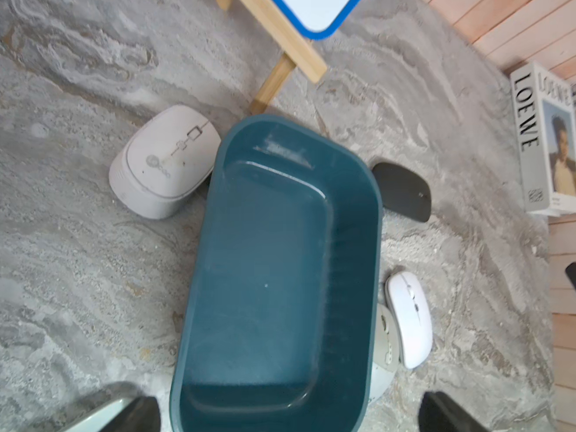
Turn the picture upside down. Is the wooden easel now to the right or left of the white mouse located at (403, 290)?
right
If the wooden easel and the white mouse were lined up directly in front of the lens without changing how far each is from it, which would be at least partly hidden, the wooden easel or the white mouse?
the white mouse
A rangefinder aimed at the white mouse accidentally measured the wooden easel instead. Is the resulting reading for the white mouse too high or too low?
too low
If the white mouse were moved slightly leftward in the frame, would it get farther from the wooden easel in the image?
no
